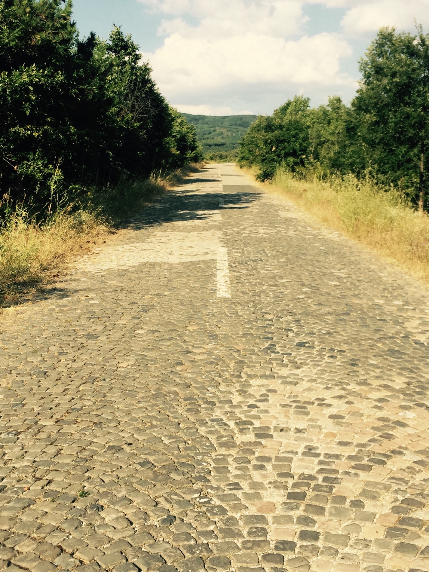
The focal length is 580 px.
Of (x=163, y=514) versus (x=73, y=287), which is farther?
(x=73, y=287)

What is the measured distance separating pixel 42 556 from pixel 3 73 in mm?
9559

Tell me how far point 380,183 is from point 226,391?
40.0ft

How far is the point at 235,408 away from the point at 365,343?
2122mm

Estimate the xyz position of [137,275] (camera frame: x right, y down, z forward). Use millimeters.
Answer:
(-1259, -175, 9449)

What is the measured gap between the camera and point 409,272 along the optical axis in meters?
9.74

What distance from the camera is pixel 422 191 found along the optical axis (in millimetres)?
14895

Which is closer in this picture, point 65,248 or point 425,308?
point 425,308

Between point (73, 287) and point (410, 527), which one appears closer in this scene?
point (410, 527)

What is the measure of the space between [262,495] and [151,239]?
10519 mm

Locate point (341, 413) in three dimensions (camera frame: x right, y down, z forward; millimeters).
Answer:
(937, 937, 4315)

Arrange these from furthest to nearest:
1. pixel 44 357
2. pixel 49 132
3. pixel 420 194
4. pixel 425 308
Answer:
pixel 420 194
pixel 49 132
pixel 425 308
pixel 44 357

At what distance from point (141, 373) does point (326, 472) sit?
213 cm

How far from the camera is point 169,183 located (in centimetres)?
3266

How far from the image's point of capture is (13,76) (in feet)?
34.0

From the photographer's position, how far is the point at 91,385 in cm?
485

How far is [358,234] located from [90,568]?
38.2ft

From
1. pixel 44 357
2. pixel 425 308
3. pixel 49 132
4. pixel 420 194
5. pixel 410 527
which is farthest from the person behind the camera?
pixel 420 194

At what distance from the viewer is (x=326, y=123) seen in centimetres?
3668

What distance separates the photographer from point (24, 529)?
2.97 meters

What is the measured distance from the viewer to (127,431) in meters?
4.02

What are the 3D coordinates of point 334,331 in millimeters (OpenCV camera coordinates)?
(1314, 499, 6391)

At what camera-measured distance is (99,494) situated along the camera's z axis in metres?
3.26
